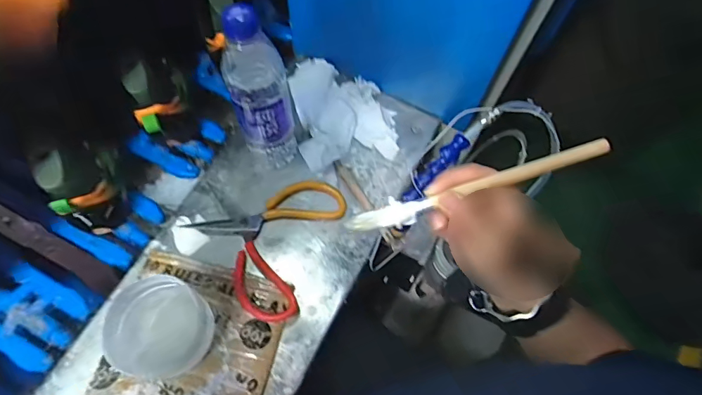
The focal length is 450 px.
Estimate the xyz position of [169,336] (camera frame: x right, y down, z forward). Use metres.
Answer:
(-0.183, 0.140, 0.455)

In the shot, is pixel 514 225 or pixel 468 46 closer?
pixel 514 225

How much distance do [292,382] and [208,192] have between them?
25.8cm

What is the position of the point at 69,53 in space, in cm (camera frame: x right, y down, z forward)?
(-32.5, -16.7, 52.3)

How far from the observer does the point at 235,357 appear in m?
0.493

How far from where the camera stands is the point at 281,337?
1.676 ft

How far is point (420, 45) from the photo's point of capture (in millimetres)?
574

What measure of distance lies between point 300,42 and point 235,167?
8.38 inches

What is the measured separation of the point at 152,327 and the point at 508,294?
34.4 centimetres

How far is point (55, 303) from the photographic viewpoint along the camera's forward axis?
55.6cm

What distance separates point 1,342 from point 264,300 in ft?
1.035

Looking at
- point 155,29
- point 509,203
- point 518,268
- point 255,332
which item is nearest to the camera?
point 509,203

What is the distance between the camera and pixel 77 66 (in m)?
0.531

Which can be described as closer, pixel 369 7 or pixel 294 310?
pixel 294 310

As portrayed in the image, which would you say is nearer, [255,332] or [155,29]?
[255,332]

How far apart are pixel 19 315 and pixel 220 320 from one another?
0.815ft

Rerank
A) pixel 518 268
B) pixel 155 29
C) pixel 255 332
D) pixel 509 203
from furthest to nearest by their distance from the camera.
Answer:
pixel 155 29, pixel 255 332, pixel 518 268, pixel 509 203

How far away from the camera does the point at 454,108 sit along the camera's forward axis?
633 mm

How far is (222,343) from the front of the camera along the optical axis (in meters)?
0.497

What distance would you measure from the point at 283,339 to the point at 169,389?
0.419ft

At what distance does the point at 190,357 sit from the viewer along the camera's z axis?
1.469 ft

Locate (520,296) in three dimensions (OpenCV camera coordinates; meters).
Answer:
(0.142, 0.083, 0.378)

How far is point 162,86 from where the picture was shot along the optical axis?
58.2cm
